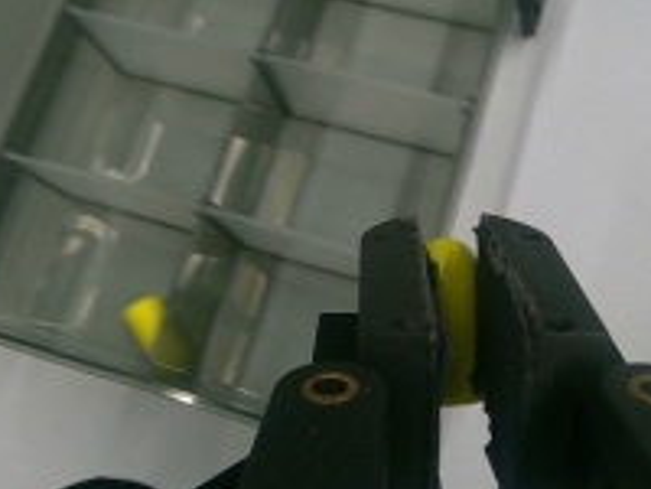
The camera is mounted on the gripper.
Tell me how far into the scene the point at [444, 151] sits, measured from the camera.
around 23.3 centimetres
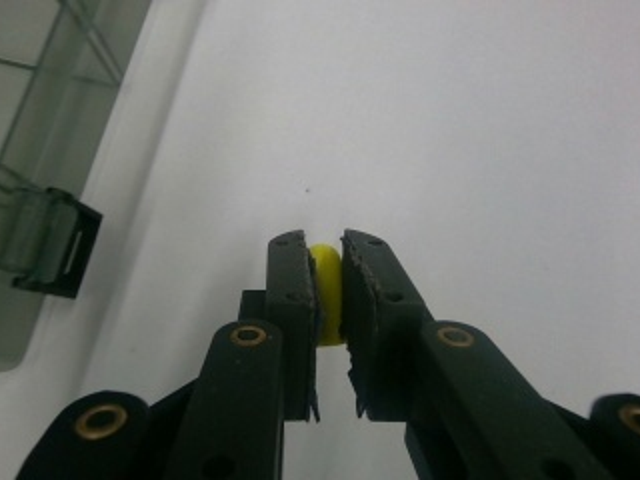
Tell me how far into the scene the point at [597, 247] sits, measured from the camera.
around 15.1 centimetres
